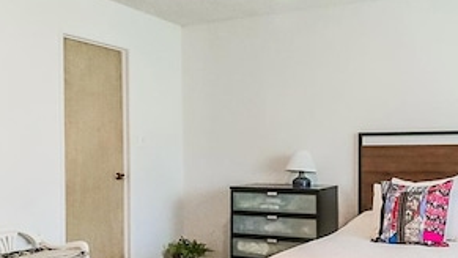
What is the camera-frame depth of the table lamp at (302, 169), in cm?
442.8
